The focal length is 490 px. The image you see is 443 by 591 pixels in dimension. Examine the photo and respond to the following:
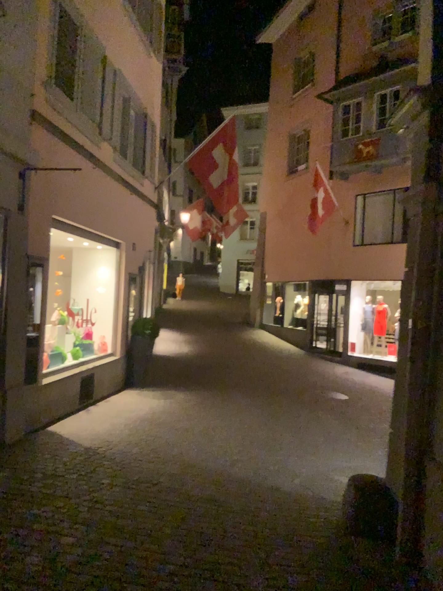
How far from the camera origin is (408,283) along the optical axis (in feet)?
11.9

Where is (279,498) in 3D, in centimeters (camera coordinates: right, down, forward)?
(53, 190, 448)

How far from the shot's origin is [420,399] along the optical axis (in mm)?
3381

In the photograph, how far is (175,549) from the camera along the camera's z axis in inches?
132

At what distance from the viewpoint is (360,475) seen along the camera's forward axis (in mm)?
3961

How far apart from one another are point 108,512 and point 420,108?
390 centimetres

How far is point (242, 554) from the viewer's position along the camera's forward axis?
341 centimetres

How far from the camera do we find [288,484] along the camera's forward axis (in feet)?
15.7

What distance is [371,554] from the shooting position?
342 centimetres

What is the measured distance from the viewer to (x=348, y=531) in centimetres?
372

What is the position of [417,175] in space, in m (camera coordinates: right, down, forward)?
(1.53, -0.88, 3.86)

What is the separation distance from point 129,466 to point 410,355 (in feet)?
9.54

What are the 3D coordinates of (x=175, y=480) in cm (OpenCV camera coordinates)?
(-43, 180, 466)

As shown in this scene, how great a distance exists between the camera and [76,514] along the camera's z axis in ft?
12.0
